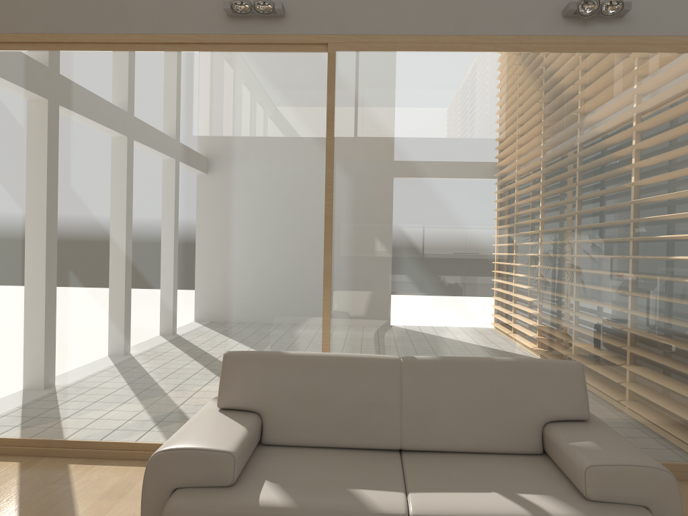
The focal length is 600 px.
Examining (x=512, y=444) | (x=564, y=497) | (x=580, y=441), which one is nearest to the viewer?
(x=564, y=497)

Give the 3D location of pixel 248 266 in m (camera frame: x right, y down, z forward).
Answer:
(-0.60, 0.05, 3.77)

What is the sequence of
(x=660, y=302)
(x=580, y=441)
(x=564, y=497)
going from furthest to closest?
(x=660, y=302), (x=580, y=441), (x=564, y=497)

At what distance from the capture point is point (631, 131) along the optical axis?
363 centimetres

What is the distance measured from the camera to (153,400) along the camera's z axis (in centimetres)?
381

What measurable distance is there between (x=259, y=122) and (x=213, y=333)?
1.37 m

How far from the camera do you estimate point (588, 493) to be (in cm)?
226

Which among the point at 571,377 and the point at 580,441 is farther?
the point at 571,377

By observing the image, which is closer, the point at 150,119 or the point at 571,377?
the point at 571,377

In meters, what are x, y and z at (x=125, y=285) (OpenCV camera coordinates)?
(-1.40, 0.17, 3.81)

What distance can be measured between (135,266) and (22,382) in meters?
1.06

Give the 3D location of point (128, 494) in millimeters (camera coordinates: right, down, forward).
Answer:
(-1177, 1295, 3257)

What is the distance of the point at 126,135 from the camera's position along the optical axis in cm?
380

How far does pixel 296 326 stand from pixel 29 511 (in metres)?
1.72

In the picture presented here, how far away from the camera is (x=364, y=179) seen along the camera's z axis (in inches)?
146

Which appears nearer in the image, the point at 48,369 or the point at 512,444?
the point at 512,444

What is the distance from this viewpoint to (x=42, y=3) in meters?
3.79

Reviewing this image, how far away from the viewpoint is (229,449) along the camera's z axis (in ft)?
7.69

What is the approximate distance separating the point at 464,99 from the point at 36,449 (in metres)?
3.50

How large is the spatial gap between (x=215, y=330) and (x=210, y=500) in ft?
5.40

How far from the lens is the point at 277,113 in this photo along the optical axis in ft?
12.3

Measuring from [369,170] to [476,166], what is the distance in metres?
0.65

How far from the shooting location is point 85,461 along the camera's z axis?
375cm
